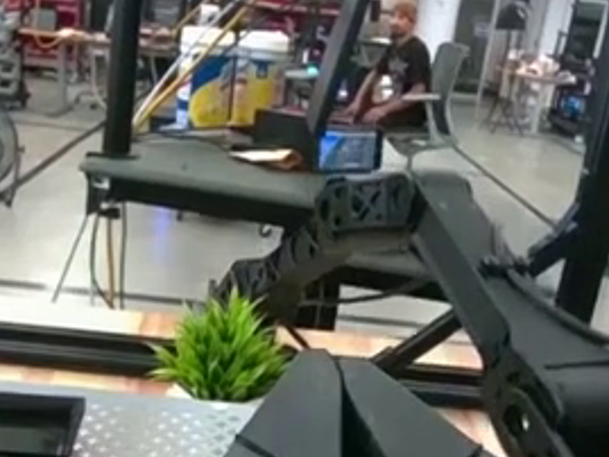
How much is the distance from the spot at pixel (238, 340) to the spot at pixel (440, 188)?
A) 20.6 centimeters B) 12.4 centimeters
A

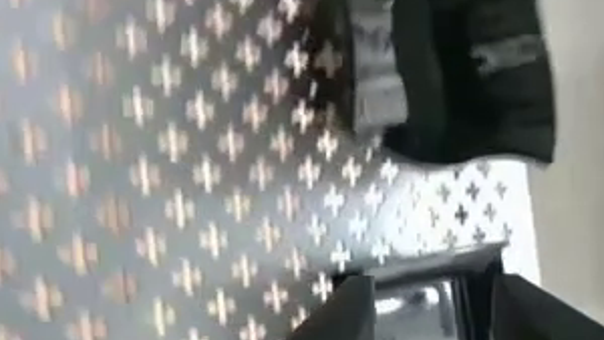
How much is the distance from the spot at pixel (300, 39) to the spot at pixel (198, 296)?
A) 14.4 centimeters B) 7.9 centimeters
B

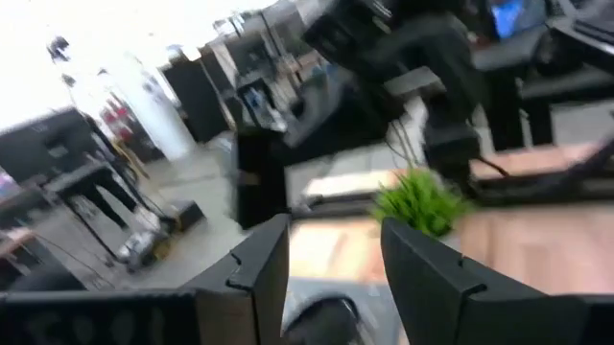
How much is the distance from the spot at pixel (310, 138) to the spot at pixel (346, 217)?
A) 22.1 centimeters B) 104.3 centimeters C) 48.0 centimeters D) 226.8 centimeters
C

